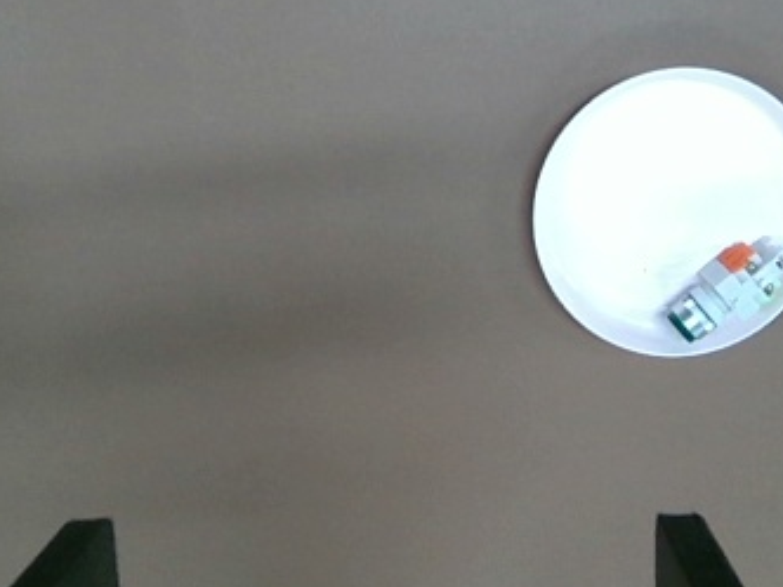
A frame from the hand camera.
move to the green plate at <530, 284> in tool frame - Not visible
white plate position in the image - <633, 185>
